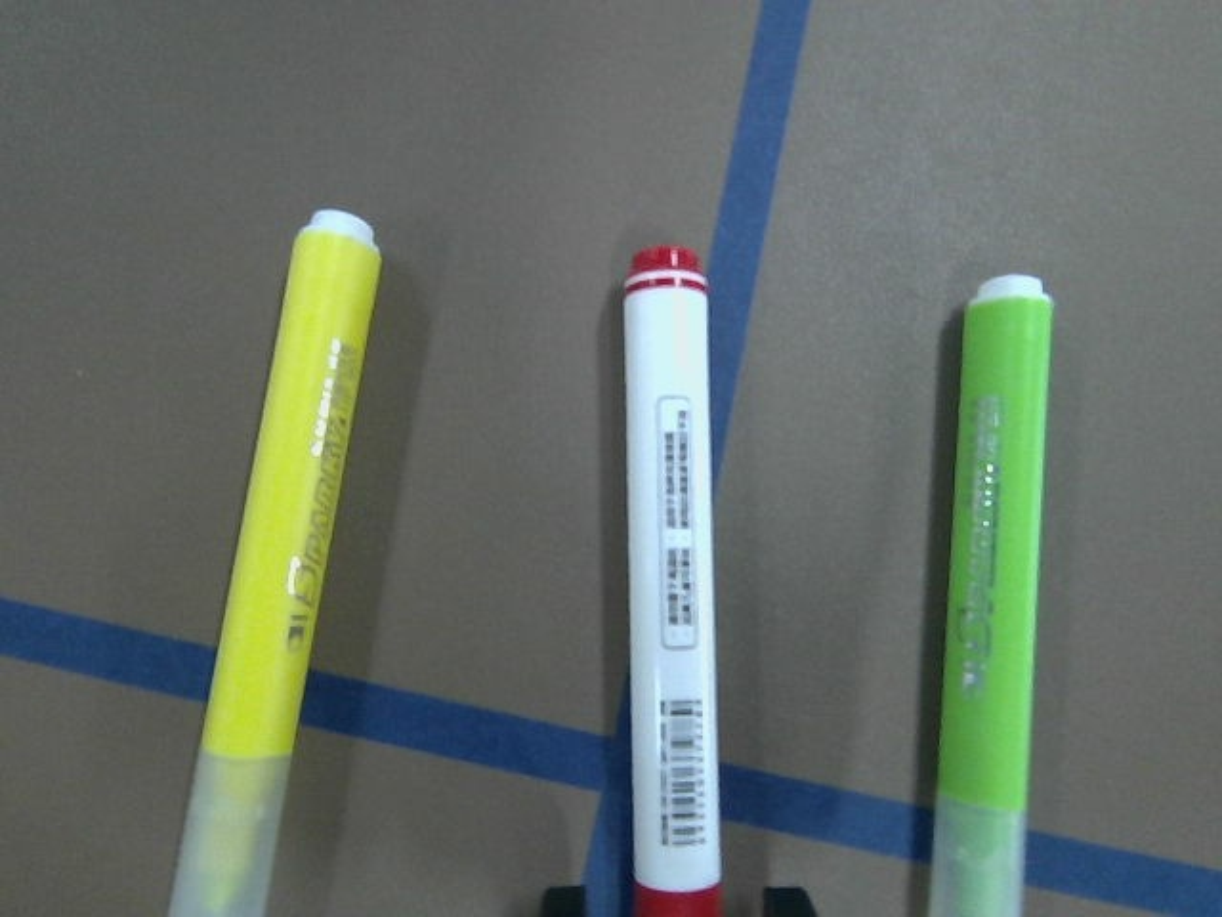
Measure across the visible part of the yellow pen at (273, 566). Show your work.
True size ≈ 1.5 cm
Edges: (236, 560), (324, 576)
Apparent size = √((324 − 236)² + (576 − 560)²) = 89 px
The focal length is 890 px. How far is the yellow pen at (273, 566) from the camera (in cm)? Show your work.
Distance from the camera = focal length × true size / apparent size = 890 × 1.5 / 89 = 15.0 cm
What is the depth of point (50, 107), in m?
0.174
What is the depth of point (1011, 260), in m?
0.178
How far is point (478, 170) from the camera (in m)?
0.176
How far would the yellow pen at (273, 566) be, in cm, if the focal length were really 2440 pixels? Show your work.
Distance from the camera = focal length × true size / apparent size = 2440 × 1.5 / 89 = 41.1 cm
